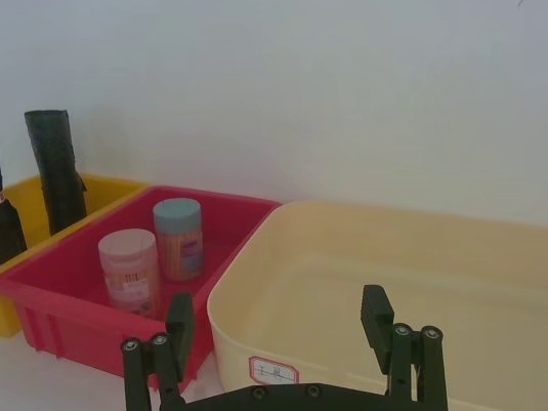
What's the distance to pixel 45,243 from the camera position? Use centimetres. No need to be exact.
Somewhere near 37 cm.
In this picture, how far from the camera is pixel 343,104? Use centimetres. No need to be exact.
42 cm, roughly.
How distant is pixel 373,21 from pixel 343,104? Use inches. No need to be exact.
About 3 in, straight-line.
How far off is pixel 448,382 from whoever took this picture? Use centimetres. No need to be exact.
Pixel 448,382 sits about 32 cm away.
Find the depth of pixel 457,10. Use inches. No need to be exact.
That's 14 in.
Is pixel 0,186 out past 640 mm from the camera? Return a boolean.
false
